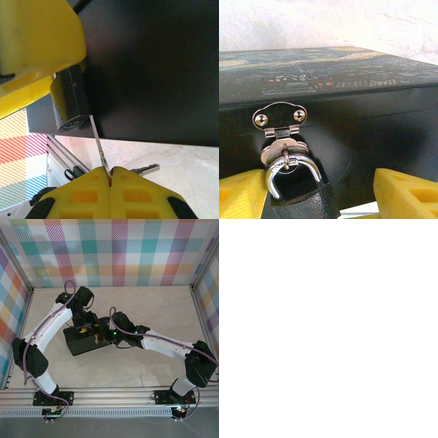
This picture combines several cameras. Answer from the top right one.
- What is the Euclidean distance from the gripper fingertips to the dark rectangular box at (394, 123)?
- 0.050 metres
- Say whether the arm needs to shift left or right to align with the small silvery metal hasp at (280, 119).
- left
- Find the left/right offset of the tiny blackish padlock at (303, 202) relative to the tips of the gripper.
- left 0.008 metres
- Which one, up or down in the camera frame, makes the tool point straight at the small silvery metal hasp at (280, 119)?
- up
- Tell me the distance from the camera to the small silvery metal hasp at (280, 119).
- 0.078 metres
